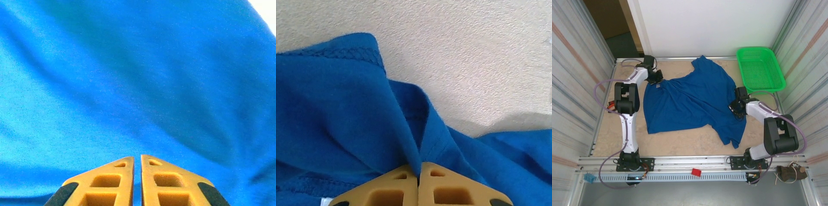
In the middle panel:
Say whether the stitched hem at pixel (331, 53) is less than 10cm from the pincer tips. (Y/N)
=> Y.
